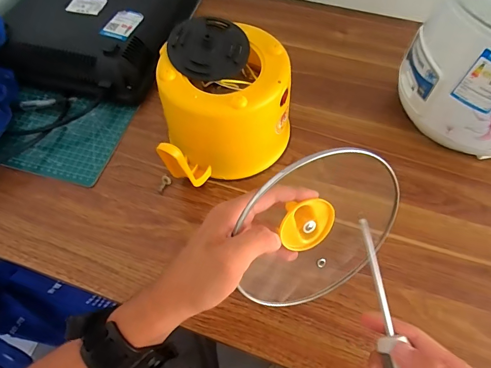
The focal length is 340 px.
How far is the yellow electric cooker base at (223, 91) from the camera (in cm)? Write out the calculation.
Edges: (198, 17), (198, 186)
Actual size ≈ 21.3 cm
Size in pixels = 186 − 17 = 169 px
Depth = focal length × actual size ÷ size in pixels = 340 × 21.3 ÷ 169 = 42.9 cm
